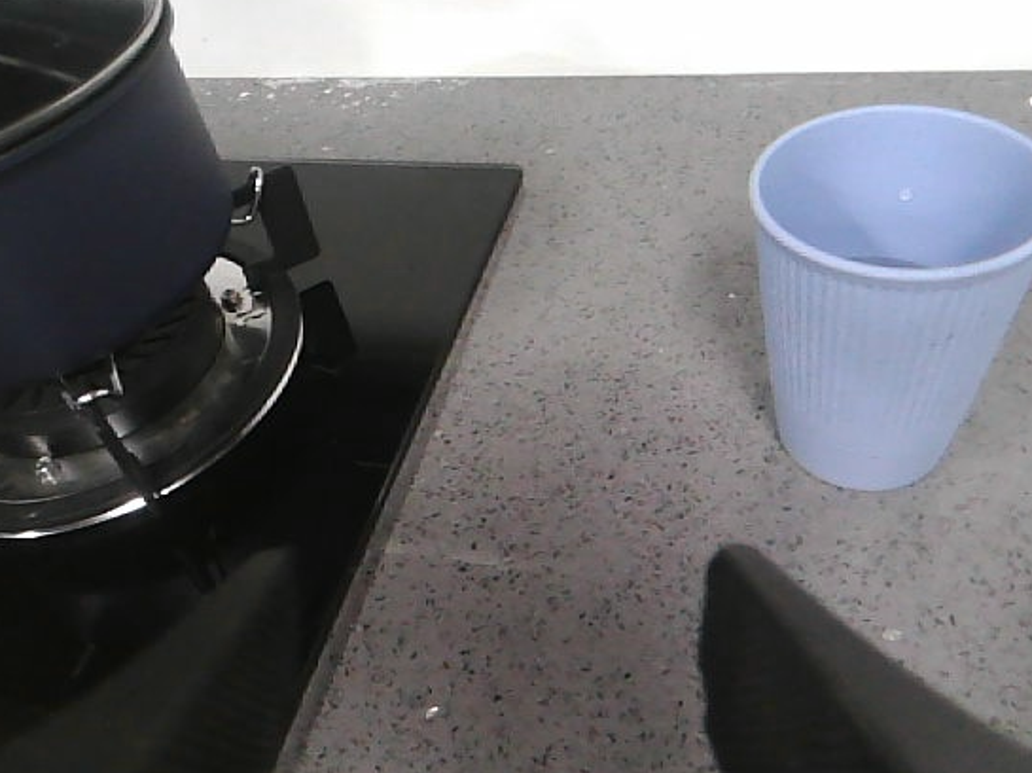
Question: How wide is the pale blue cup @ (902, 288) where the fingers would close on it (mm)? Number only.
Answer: 77

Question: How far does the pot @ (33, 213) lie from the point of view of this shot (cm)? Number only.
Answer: 28.0

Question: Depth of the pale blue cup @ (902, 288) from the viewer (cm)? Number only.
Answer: 23.3

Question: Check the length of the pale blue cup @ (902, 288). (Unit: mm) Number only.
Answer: 116

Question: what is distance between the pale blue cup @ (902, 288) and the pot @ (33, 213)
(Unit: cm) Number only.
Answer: 24.5

